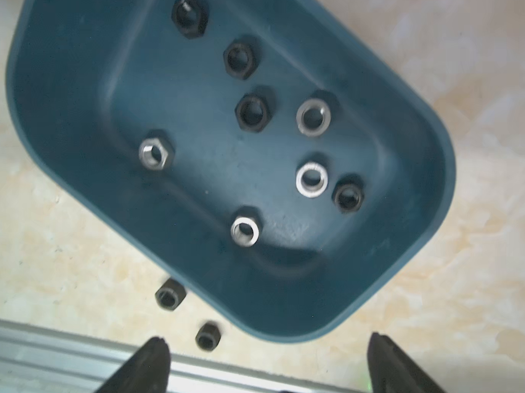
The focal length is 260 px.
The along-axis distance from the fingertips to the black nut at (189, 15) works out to 153 mm.
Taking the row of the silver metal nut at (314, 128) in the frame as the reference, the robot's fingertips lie below it.
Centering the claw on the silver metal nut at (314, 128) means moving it 31 mm right and 44 mm up.
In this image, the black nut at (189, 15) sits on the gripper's left.
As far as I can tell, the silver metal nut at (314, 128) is 188 mm from the camera.
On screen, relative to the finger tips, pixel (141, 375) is lower.
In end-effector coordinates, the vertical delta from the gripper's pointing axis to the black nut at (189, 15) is 112 mm up.
